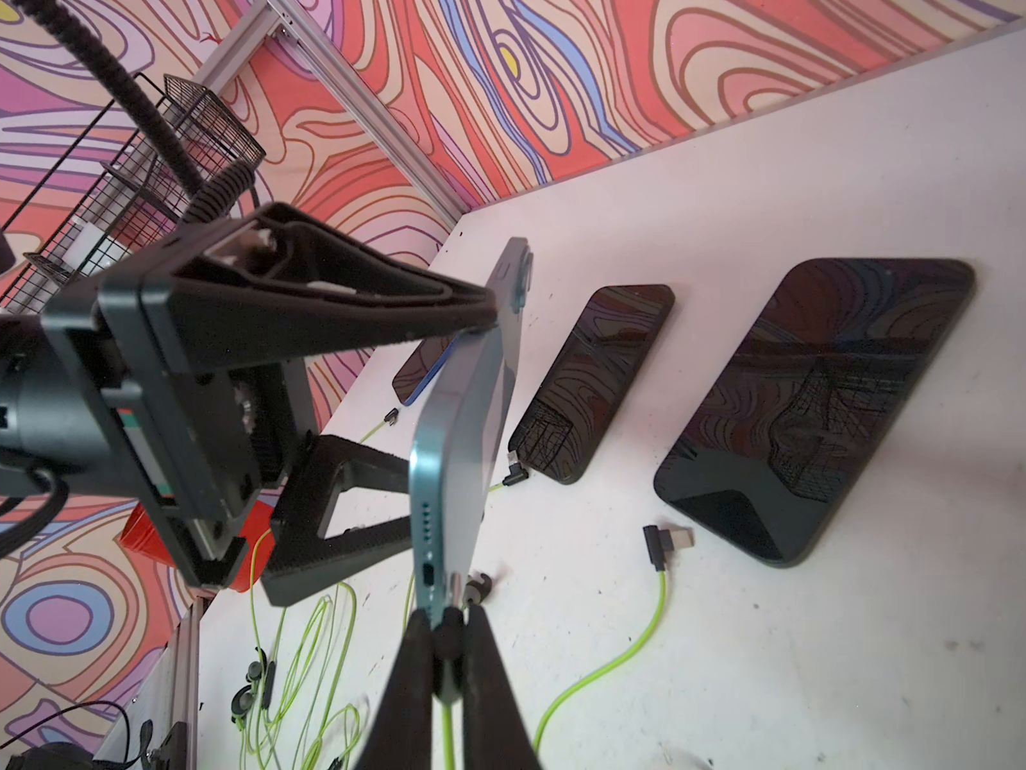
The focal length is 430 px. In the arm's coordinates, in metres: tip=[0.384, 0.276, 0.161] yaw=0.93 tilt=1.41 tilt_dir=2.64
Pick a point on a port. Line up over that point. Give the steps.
Port: at (426, 572)
Spot straight below the gripper: (455, 630)
Gap right in the image: about 0.003 m
Gap up in the image: about 0.006 m
Image right, in the arm's axes = (cos(yaw), sin(yaw)) = (cos(0.93), sin(0.93)) = (0.598, 0.802)
Image up, in the arm's axes = (-sin(yaw), cos(yaw)) = (-0.802, 0.598)
Move = gap right * image right + gap up * image up = 0.003 * (0.598, 0.802) + 0.006 * (-0.802, 0.598) = (-0.003, 0.006) m
Target = tip + move = (0.384, 0.276) + (-0.003, 0.006) = (0.381, 0.282) m
Distance to move = sqrt((-0.003)^2 + 0.006^2) = 0.007 m
Lined up before moving (within 0.02 m)? 0.007 < 0.02, so yes
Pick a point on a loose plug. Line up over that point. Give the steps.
Loose plug: at (660, 543)
Spot straight below the gripper: (455, 630)
Gap right in the image: about 0.017 m
Gap up in the image: about 0.080 m
Image right, in the arm's axes = (cos(yaw), sin(yaw)) = (cos(0.93), sin(0.93)) = (0.598, 0.802)
Image up, in the arm's axes = (-sin(yaw), cos(yaw)) = (-0.802, 0.598)
Move = gap right * image right + gap up * image up = 0.017 * (0.598, 0.802) + 0.080 * (-0.802, 0.598) = (-0.054, 0.061) m
Target = tip + move = (0.384, 0.276) + (-0.054, 0.061) = (0.330, 0.337) m
Distance to move = sqrt((-0.054)^2 + 0.061^2) = 0.081 m
Lined up before moving (within 0.02 m)? 0.081 >= 0.02, so no
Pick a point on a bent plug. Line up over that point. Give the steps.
Bent plug: at (513, 473)
Spot straight below the gripper: (455, 630)
Gap right in the image: about -0.062 m (as if seen from straight overhead; perspective puts the point's pixel right of the landing spot)
Gap up in the image: about 0.166 m
Image right, in the arm's axes = (cos(yaw), sin(yaw)) = (cos(0.93), sin(0.93)) = (0.598, 0.802)
Image up, in the arm's axes = (-sin(yaw), cos(yaw)) = (-0.802, 0.598)
Move = gap right * image right + gap up * image up = -0.062 * (0.598, 0.802) + 0.166 * (-0.802, 0.598) = (-0.170, 0.050) m
Target = tip + move = (0.384, 0.276) + (-0.170, 0.050) = (0.214, 0.326) m
Distance to move = sqrt((-0.170)^2 + 0.050^2) = 0.177 m
Lined up before moving (within 0.02 m)? 0.177 >= 0.02, so no
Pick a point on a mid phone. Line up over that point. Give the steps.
Mid phone: at (597, 380)
Spot straight below the gripper: (455, 630)
Gap right in the image: about 0.019 m
Gap up in the image: about 0.197 m
Image right, in the arm's axes = (cos(yaw), sin(yaw)) = (cos(0.93), sin(0.93)) = (0.598, 0.802)
Image up, in the arm's axes = (-sin(yaw), cos(yaw)) = (-0.802, 0.598)
Move = gap right * image right + gap up * image up = 0.019 * (0.598, 0.802) + 0.197 * (-0.802, 0.598) = (-0.147, 0.133) m
Target = tip + move = (0.384, 0.276) + (-0.147, 0.133) = (0.237, 0.409) m
Distance to move = sqrt((-0.147)^2 + 0.133^2) = 0.198 m
Lined up before moving (within 0.02 m)? 0.198 >= 0.02, so no
